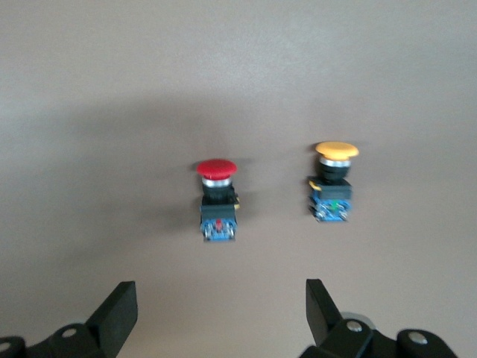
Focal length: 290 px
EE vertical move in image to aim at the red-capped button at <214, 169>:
up
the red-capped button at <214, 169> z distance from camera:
11 inches
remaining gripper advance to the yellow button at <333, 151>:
5 inches
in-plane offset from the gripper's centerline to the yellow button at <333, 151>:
4 inches right, 3 inches up
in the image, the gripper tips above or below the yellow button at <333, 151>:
below
